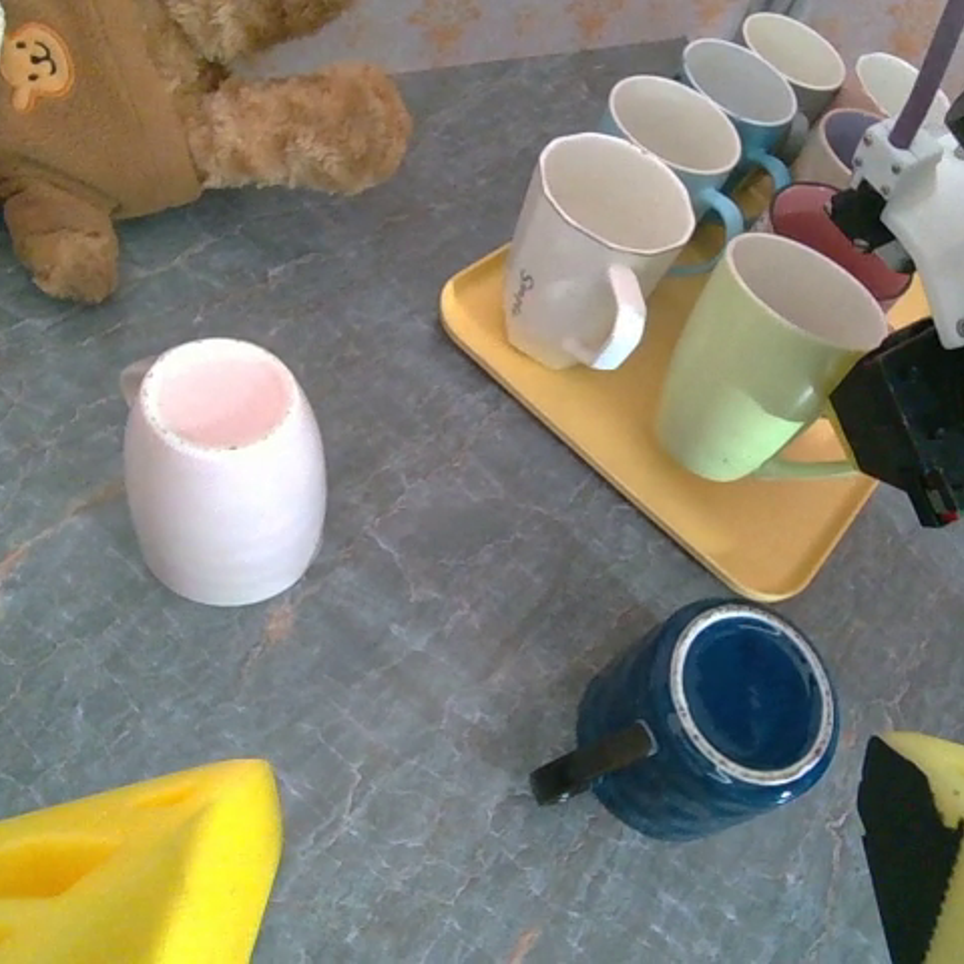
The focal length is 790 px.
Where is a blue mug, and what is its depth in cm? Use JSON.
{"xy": [707, 724], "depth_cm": 29.3}
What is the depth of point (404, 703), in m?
0.349
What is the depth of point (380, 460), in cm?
40.7
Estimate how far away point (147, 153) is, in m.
0.392
